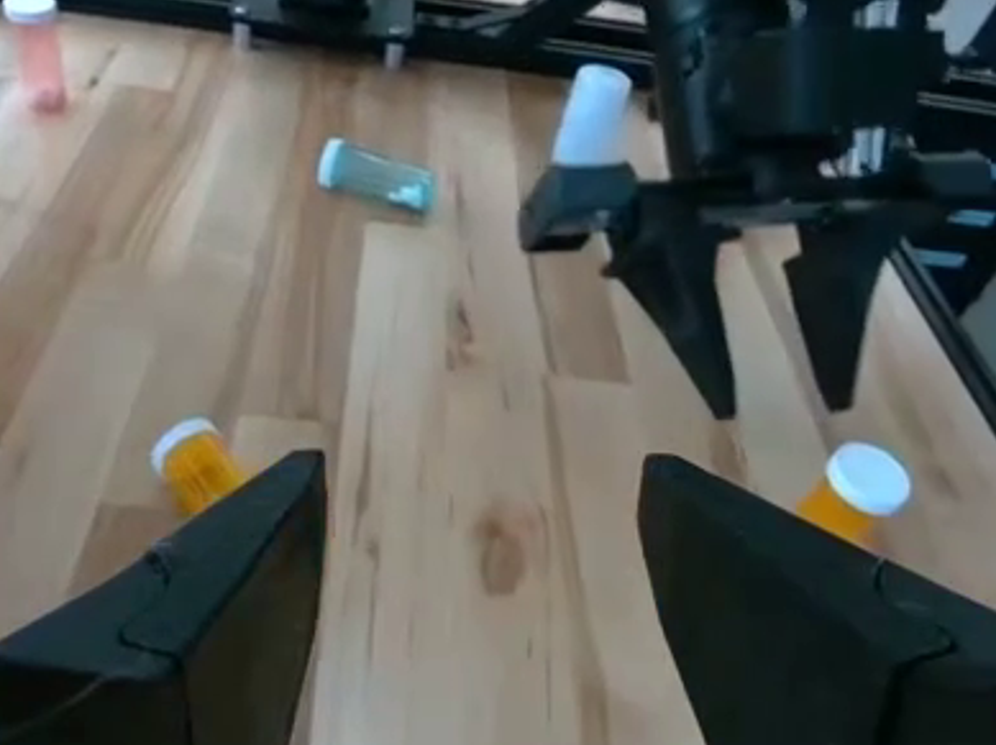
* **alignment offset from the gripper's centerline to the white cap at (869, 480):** right by 14.3 cm, down by 8.4 cm
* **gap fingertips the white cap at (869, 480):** 22.7 cm
